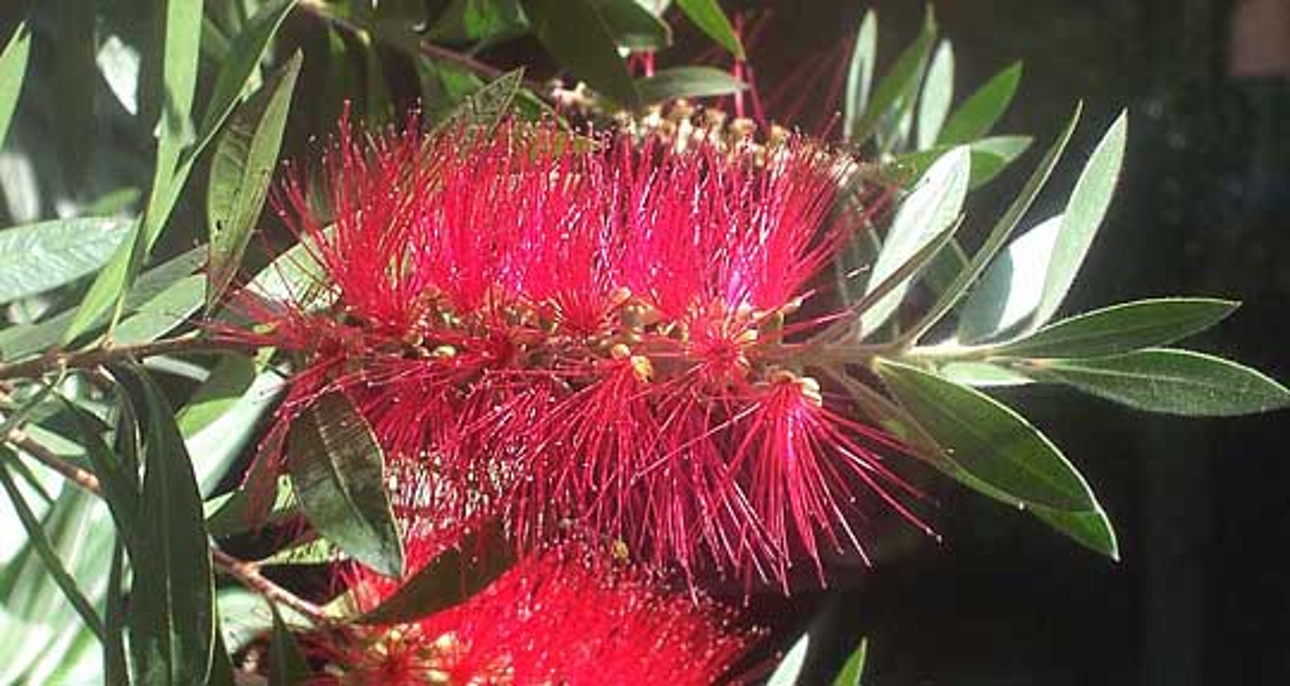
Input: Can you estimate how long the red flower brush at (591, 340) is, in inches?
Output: 4.3
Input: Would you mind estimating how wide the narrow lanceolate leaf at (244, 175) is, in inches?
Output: 0.4
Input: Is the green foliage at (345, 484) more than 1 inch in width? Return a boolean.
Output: False
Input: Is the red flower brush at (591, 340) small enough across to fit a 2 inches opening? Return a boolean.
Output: False
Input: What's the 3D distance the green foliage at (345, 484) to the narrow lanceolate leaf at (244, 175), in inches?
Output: 2.1
